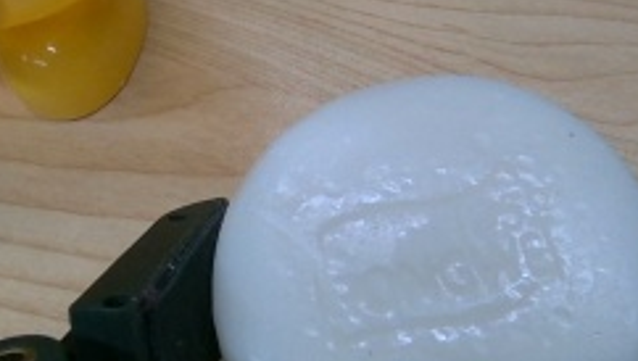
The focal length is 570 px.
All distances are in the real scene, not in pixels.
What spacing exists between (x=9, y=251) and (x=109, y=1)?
0.06 metres

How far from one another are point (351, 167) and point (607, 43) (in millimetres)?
87

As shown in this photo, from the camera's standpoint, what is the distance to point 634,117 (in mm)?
119

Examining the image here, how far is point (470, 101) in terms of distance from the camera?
3.14 inches

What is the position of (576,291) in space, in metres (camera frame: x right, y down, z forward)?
(0.031, 0.013, 0.066)

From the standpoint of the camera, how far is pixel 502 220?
70 mm

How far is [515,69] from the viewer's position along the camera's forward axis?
0.425 feet

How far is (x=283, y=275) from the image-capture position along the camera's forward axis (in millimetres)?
73

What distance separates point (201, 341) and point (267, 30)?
8.7 cm

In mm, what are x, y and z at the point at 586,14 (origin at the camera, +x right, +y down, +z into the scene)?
(64, -40, 134)

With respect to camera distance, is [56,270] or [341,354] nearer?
[341,354]

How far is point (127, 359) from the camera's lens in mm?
68

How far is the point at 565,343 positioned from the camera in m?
0.06

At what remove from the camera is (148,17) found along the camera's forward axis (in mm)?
154

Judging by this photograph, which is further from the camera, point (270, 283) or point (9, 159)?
point (9, 159)

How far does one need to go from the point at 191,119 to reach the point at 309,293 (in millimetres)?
76

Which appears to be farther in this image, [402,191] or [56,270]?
[56,270]

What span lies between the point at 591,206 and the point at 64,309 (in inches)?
4.03

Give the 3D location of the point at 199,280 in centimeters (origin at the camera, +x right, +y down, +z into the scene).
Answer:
(-1.7, 1.5, 8.4)

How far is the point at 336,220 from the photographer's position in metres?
0.07

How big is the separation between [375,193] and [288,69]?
7.2 centimetres
